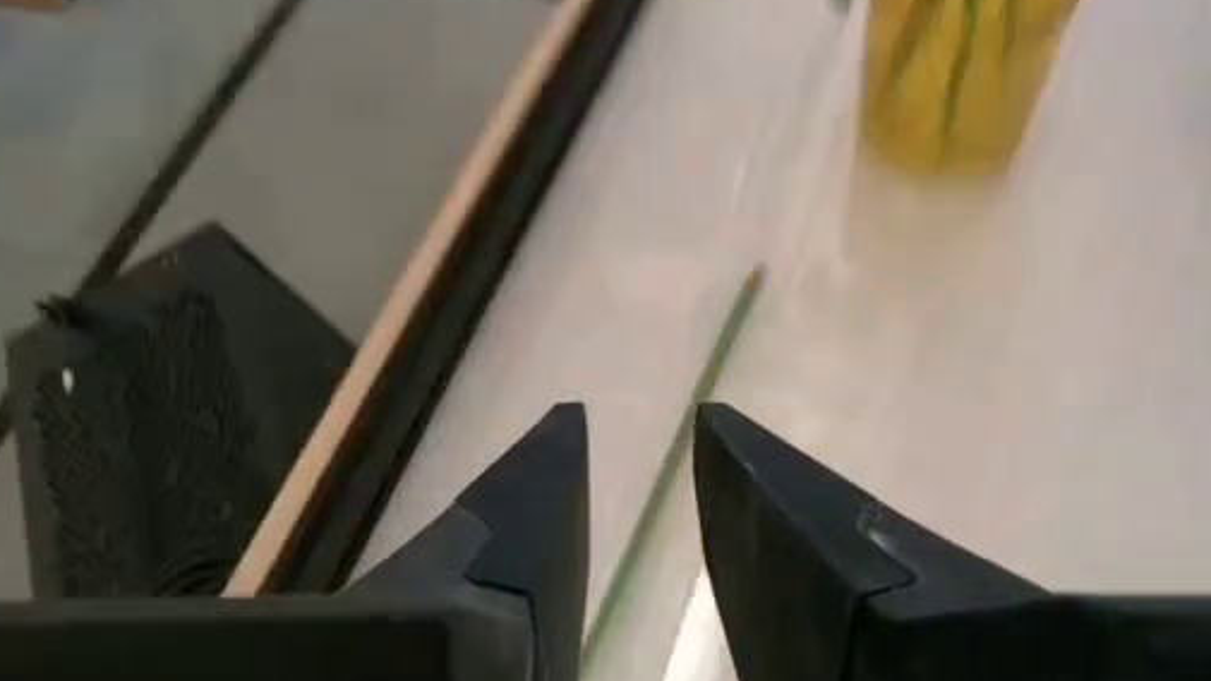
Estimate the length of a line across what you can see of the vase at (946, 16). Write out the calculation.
Physical size ~ 6.2 cm
Edge pixels: (872, 12), (1066, 25)
Size in pixels = sqrt((1066 - 872)**2 + (25 - 12)**2) = 194 px
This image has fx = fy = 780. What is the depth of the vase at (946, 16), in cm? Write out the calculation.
Distance = focal length * physical size / size in pixels = 780 * 6.2 / 194 = 24.9 cm
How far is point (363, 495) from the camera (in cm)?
30.6
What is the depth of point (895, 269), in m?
0.30
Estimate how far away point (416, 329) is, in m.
0.34
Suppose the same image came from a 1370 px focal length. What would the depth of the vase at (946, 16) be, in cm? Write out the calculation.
Distance = focal length * physical size / size in pixels = 1370 * 6.2 / 194 = 43.8 cm
